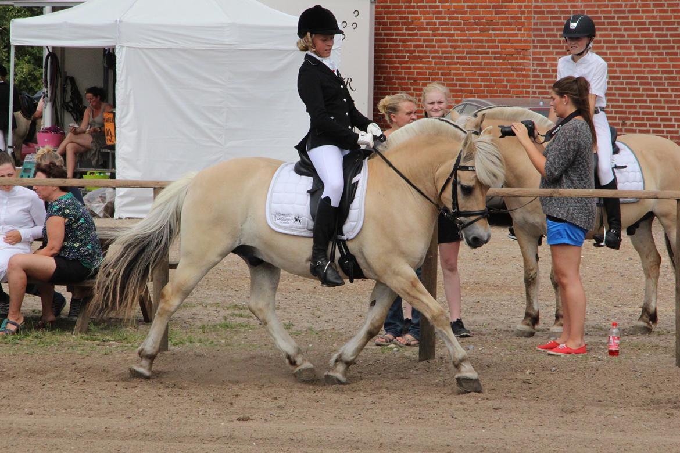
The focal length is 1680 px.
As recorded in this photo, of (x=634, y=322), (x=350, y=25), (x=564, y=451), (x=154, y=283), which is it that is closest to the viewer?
(x=564, y=451)

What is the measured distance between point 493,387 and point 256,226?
6.46ft

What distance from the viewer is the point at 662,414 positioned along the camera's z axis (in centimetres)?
1023

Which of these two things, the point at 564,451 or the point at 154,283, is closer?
the point at 564,451

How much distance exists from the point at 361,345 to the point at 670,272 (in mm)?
10103

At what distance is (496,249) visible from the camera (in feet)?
79.7

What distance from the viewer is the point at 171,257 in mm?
21937

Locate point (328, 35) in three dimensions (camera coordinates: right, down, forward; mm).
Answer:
(-78, -1308, 11516)

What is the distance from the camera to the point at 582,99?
12477 mm

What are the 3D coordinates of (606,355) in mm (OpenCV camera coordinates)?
(2113, 1025, 13328)

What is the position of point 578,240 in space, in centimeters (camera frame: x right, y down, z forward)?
(179, 11, 1264)

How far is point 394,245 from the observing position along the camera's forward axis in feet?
36.5

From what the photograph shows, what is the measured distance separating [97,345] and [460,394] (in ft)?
12.8

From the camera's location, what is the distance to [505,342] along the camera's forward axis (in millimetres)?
14500

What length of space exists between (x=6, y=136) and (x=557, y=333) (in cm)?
1847

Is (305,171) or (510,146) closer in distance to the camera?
(305,171)

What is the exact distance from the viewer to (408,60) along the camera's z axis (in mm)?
34094

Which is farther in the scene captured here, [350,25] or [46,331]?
[350,25]

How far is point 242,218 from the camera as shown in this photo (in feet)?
38.5

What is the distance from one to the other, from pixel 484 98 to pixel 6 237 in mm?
19774

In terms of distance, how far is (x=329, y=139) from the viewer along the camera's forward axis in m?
11.4

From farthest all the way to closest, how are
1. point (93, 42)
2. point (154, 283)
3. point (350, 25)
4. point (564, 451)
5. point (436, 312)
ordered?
point (350, 25), point (93, 42), point (154, 283), point (436, 312), point (564, 451)

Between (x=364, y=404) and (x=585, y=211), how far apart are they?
2.87 m
